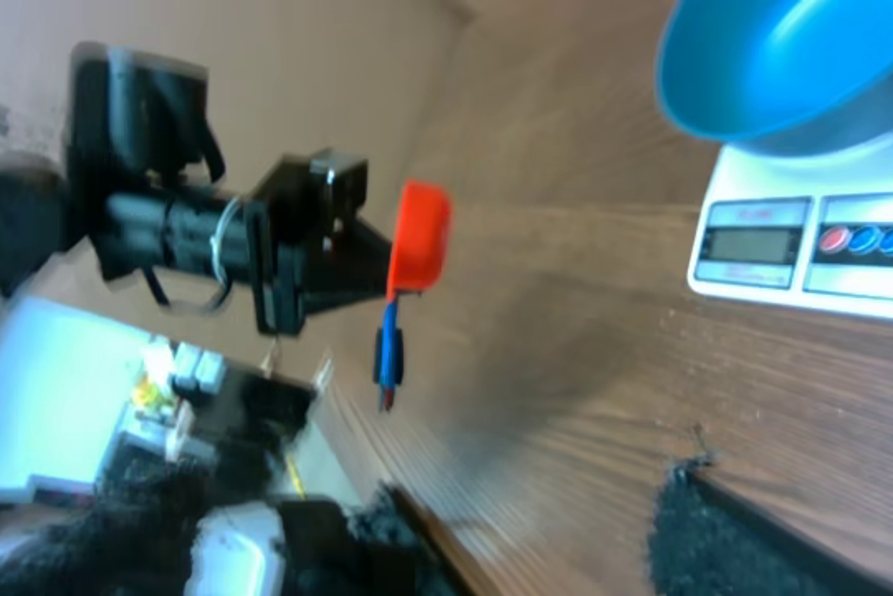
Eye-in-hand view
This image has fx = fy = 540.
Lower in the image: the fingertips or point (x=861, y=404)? The fingertips
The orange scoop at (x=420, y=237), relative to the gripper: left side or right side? Left
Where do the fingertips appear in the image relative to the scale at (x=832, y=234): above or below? Below
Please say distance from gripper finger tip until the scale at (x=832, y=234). 30.1cm
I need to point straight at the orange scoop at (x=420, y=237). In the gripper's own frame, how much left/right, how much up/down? Left by 1.0cm, down by 2.4cm
